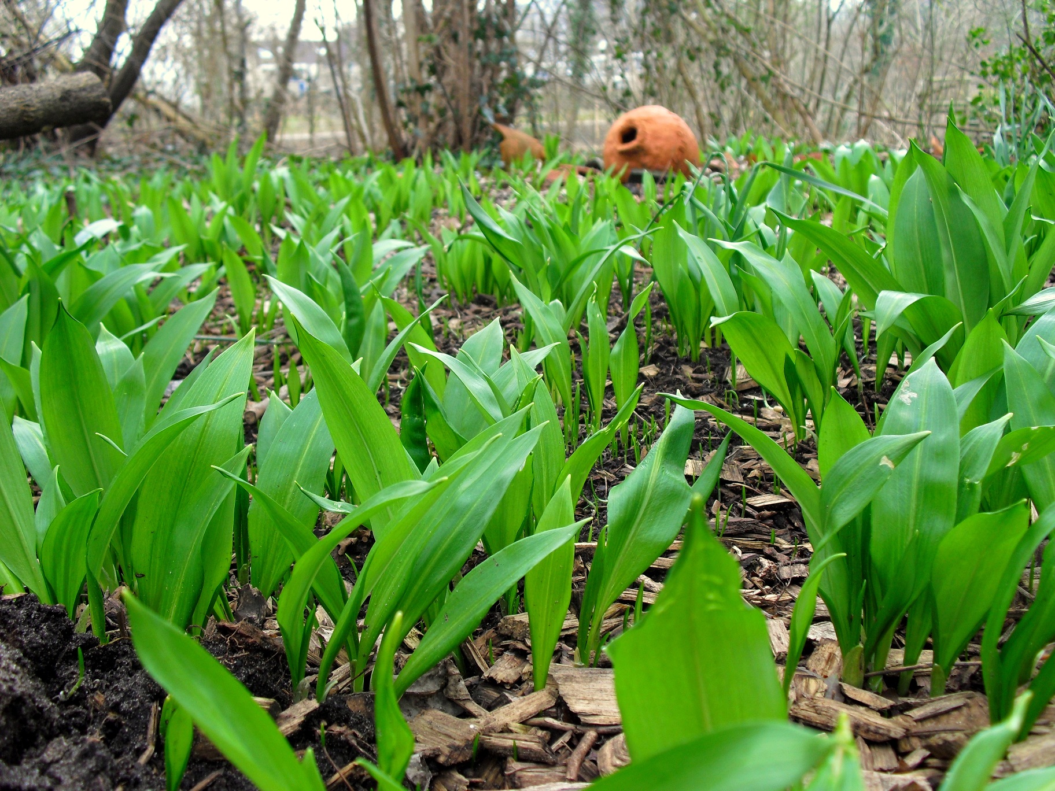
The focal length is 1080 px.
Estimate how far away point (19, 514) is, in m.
0.518
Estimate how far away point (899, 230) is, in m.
0.731
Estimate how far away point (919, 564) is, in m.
0.469
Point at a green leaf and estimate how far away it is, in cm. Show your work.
Position in the image: (188, 486)
Opposite edges: (148, 605), (251, 330)
Apparent size = sqrt((251 - 148)**2 + (605 - 330)**2) = 294 px
Actual size ~ 14.0 cm
Depth = focal length * actual size / apparent size = 1080 * 14.0 / 294 = 51.4 cm
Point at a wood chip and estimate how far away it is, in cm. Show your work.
Position in the image: (856, 715)
Opposite edges: (792, 706), (906, 732)
Apparent size = sqrt((906 - 792)**2 + (732 - 706)**2) = 117 px
Actual size ~ 5.2 cm
Depth = focal length * actual size / apparent size = 1080 * 5.2 / 117 = 48.0 cm
